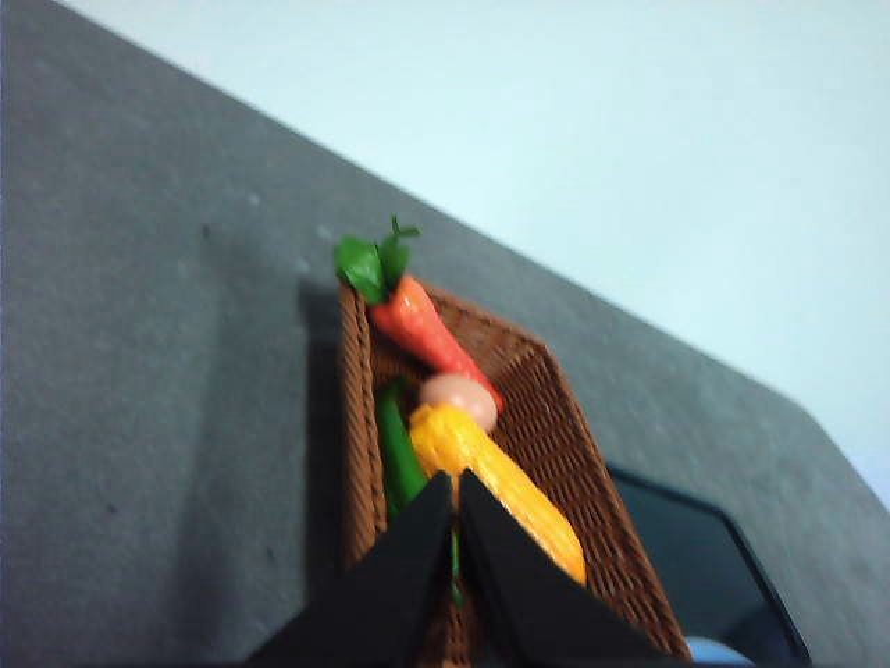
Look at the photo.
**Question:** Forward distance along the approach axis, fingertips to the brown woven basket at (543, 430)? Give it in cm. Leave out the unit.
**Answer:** 31.1

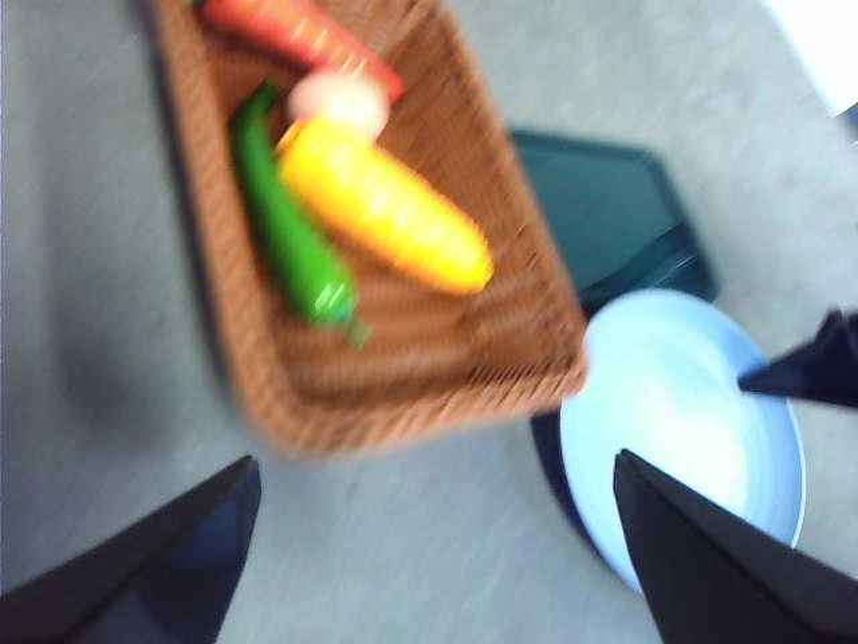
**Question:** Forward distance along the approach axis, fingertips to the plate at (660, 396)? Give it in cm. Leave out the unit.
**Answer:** 29.5

